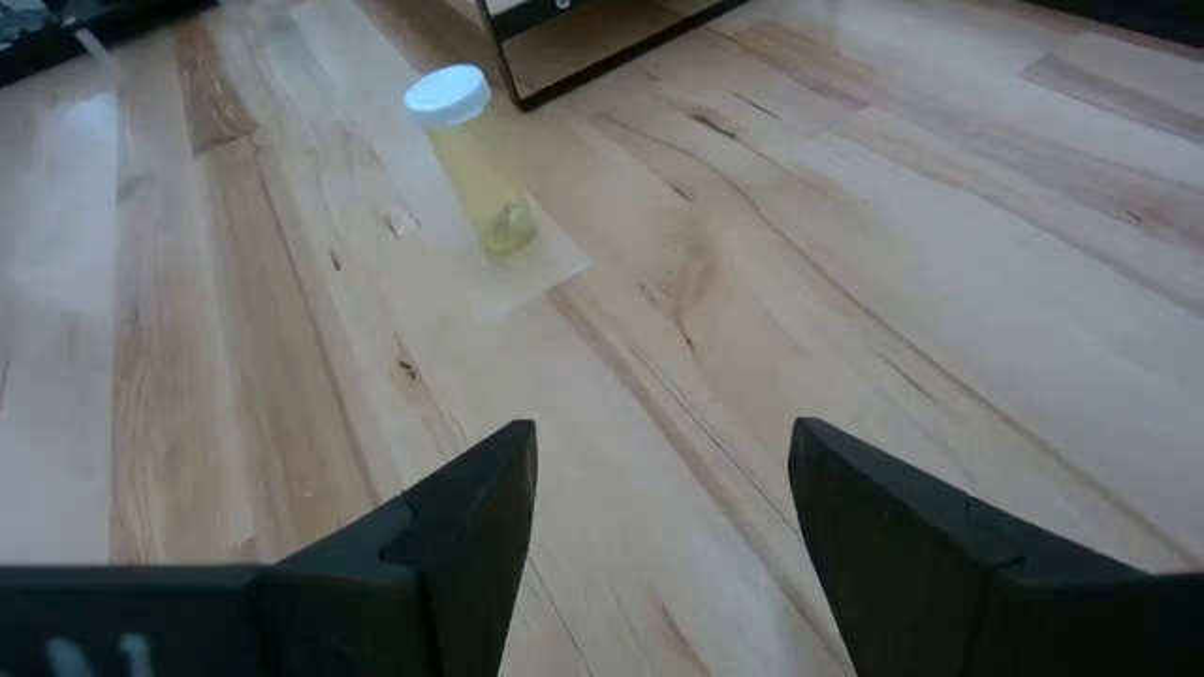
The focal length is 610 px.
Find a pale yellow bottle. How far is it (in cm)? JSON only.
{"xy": [448, 96], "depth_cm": 18.7}
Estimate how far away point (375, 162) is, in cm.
29.5
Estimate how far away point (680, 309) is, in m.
0.196
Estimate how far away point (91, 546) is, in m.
0.185
